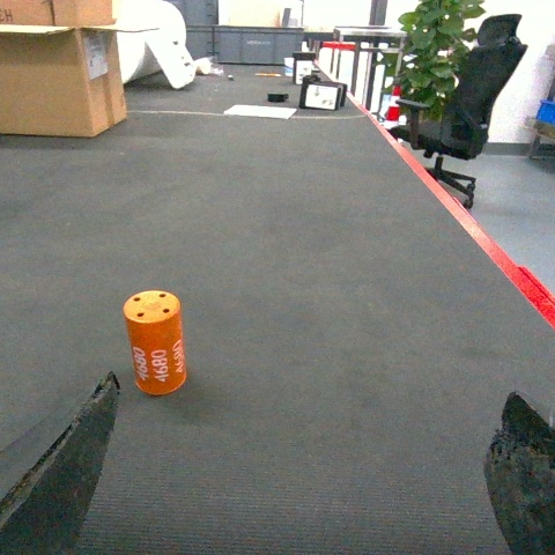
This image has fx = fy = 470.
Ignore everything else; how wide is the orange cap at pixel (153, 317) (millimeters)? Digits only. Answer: 41
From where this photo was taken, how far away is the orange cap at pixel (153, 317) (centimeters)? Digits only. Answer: 36.6
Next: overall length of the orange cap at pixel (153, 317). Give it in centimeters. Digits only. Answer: 9.1
